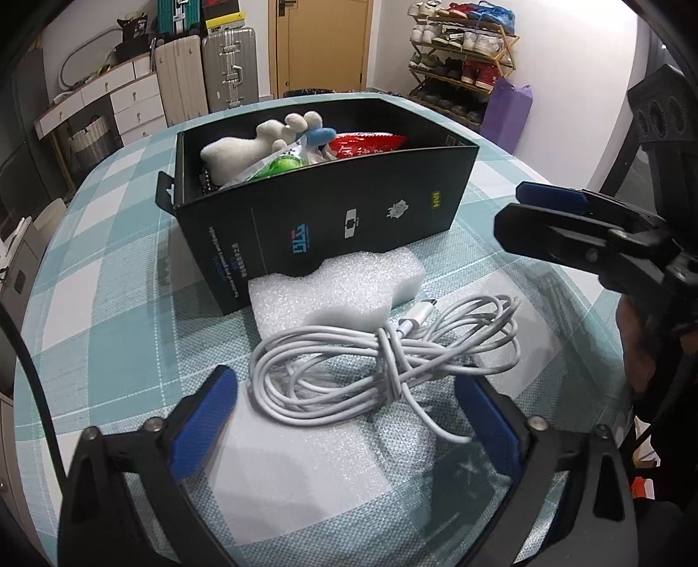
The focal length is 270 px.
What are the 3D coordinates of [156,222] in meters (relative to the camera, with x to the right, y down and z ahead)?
(-0.169, -0.060, 0.187)

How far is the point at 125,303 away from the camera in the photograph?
0.448 ft

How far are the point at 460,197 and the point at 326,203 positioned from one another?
109mm

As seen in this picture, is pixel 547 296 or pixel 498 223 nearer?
pixel 498 223

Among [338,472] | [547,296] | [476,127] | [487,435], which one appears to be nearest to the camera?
[487,435]

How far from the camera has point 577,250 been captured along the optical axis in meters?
0.06

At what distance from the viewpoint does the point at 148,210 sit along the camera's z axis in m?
0.20

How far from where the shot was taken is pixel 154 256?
0.16 m

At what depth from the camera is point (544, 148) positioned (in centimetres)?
102.5

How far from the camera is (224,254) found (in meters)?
0.11

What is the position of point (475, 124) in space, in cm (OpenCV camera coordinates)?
(70.5, -91.2, 115.1)

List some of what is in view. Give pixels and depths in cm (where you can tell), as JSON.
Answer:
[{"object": "black box", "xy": [331, 222], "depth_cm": 13.1}, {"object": "coiled white cable", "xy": [384, 362]}]

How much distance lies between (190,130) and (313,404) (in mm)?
196

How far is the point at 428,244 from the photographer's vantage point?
0.611 feet

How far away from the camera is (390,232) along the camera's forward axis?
163mm

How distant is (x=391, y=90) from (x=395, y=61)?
303 mm

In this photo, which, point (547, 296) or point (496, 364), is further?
point (547, 296)
